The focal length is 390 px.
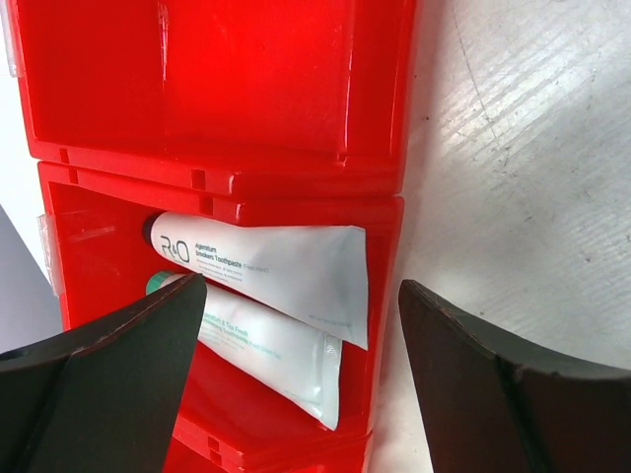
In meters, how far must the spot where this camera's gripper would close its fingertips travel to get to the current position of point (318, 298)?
0.012

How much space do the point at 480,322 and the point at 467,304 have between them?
0.088 m

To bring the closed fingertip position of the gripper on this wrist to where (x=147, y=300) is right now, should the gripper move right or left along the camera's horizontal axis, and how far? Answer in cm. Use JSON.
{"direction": "left", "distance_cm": 4.4}

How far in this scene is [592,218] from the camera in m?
0.146

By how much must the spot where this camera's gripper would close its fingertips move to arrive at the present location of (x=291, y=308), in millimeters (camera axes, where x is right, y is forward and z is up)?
(-5, 21, -13)

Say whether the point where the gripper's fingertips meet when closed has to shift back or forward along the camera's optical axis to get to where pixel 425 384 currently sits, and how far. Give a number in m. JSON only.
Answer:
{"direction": "back", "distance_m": 0.036}

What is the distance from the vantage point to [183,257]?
0.701ft

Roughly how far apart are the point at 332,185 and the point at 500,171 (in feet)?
0.240

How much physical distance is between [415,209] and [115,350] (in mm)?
138

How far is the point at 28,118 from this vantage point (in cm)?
18.7

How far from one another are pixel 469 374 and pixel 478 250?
0.102m

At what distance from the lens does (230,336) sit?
20.6 cm

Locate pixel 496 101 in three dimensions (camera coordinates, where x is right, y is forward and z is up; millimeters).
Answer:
(73, 153, 55)

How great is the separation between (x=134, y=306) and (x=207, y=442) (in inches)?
4.04

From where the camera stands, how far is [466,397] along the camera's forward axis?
0.083 m

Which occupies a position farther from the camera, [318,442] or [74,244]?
[74,244]

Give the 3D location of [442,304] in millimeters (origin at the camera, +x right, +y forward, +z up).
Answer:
(37, 111, -18)

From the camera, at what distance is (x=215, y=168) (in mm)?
132

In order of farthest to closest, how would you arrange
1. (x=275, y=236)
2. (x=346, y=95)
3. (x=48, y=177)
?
(x=48, y=177) → (x=275, y=236) → (x=346, y=95)

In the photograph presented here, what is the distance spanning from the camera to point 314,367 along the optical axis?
17.3 centimetres

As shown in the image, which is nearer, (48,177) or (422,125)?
(422,125)

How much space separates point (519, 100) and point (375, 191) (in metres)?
0.067

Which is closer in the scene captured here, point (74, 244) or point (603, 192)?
point (603, 192)

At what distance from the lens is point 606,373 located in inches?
2.43

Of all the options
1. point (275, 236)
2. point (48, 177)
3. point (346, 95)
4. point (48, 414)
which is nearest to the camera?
point (48, 414)

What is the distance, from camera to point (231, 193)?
0.130m

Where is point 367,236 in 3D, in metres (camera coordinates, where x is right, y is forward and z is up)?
(0.021, 0.150, 0.002)
